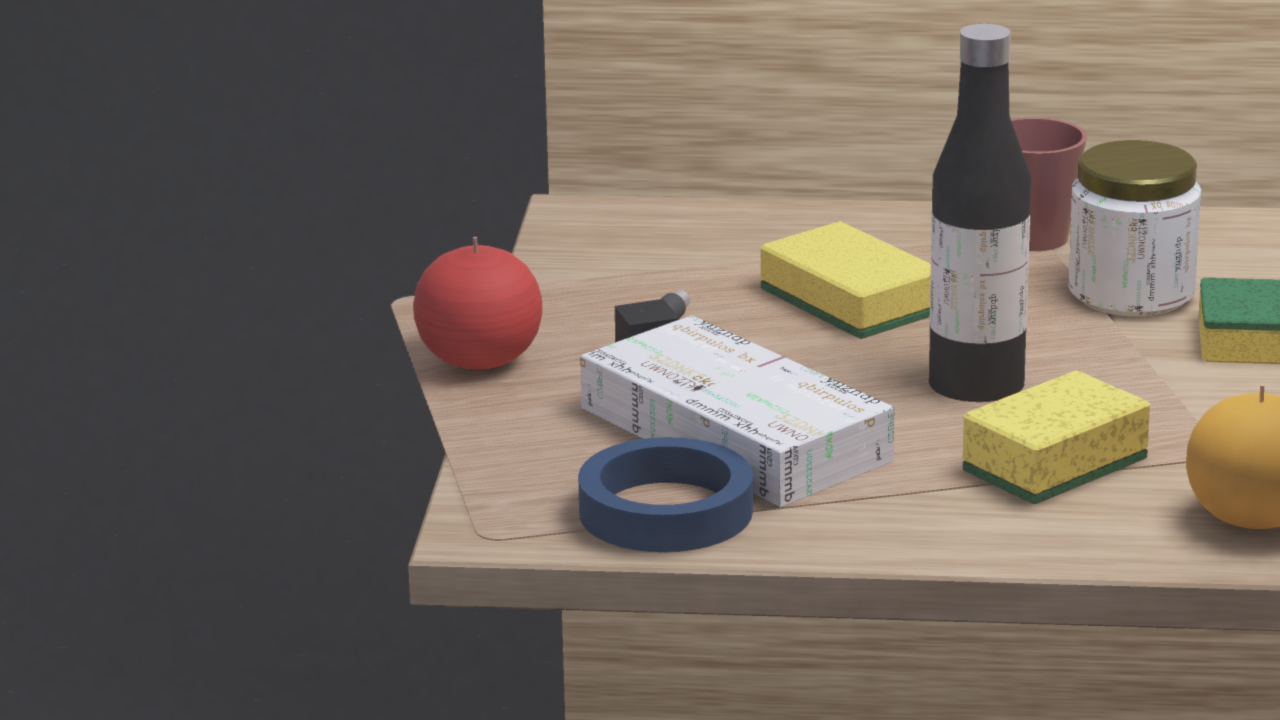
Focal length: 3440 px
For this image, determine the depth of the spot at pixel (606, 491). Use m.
Somewhere near 1.97 metres.
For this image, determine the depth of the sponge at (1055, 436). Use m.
Somewhere near 2.00 metres.
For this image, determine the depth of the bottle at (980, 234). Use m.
Somewhere near 2.08 metres.
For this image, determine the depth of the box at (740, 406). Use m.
Somewhere near 2.05 metres.
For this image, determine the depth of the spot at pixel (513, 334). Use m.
Somewhere near 2.15 metres.
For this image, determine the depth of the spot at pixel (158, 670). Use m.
Somewhere near 3.44 metres.
